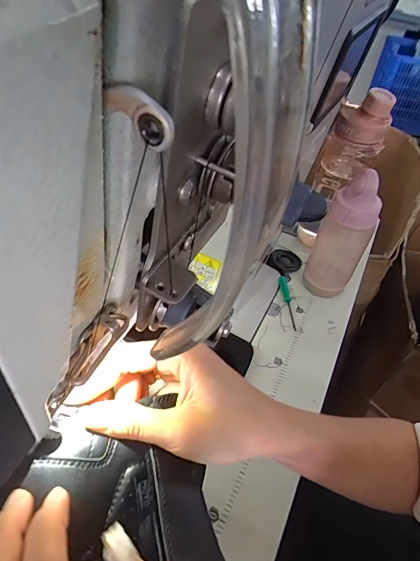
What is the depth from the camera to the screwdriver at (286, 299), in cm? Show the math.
Edges: (282, 274), (294, 331)
Physical span parallel to the image plane ~ 8.9 cm
Span in pixels = sqrt((294 - 282)**2 + (331 - 274)**2) = 58 px
Focal length ~ 370 px
Distance from the camera = focal length * physical span / span in pixels = 370 * 8.9 / 58 = 56.8 cm
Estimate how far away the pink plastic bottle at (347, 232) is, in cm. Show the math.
Edges: (375, 170), (315, 295)
Physical span parallel to the image plane ~ 19.7 cm
Span in pixels = sqrt((375 - 315)**2 + (295 - 170)**2) = 139 px
Distance from the camera = focal length * physical span / span in pixels = 370 * 19.7 / 139 = 52.4 cm
